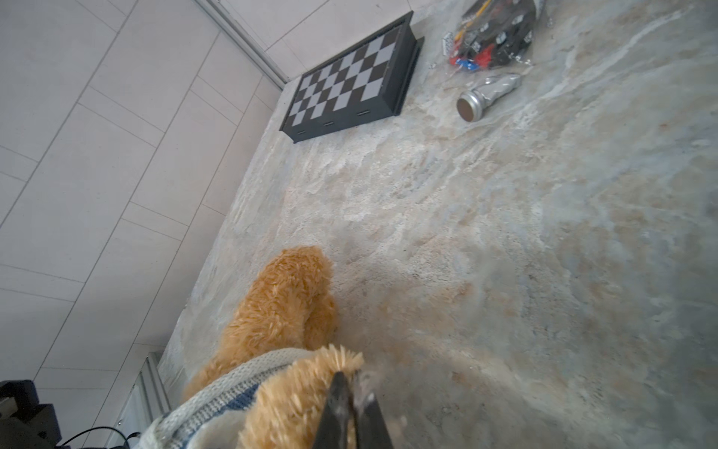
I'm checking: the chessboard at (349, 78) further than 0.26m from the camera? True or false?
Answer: True.
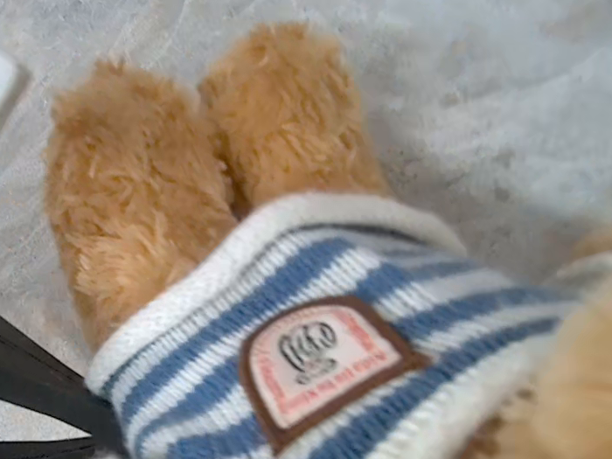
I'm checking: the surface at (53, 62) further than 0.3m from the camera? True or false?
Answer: True.
